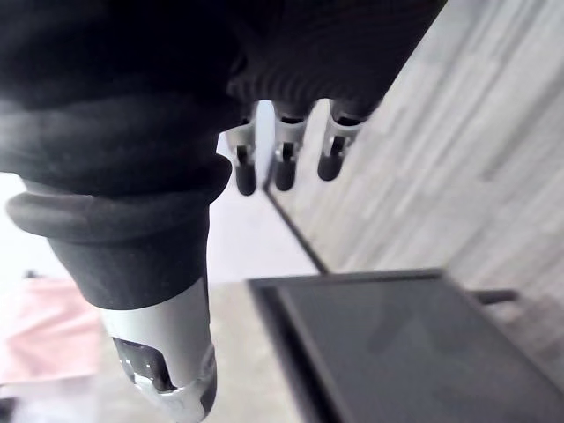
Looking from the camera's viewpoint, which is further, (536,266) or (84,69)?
(536,266)

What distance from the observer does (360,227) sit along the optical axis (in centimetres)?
117.0

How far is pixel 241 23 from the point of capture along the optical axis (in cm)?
4.4

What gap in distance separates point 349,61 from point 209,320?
80 mm

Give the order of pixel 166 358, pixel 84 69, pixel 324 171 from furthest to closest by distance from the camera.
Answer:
pixel 324 171, pixel 166 358, pixel 84 69

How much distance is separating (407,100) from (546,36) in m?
0.390

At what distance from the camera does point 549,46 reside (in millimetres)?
521

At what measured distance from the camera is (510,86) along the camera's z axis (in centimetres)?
60.3

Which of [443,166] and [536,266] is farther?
[443,166]

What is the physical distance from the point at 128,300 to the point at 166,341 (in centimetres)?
1.7

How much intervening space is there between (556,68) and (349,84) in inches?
29.59

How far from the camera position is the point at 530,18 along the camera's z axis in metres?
0.544

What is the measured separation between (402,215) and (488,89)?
43.7 centimetres

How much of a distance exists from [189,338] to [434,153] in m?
0.933

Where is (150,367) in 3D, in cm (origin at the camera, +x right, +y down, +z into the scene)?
(-3.3, 3.9, 7.1)

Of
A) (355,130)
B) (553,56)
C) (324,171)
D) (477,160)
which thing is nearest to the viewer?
(355,130)

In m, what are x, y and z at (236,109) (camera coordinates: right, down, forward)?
(-0.008, -0.022, 0.053)

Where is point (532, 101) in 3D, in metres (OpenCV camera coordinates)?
(0.555, -0.259, 0.563)

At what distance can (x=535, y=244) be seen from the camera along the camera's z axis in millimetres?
576

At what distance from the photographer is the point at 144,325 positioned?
6.2cm

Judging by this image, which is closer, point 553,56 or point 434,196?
point 553,56

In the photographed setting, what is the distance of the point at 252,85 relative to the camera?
0.063 meters

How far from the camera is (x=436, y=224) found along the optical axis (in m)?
0.822
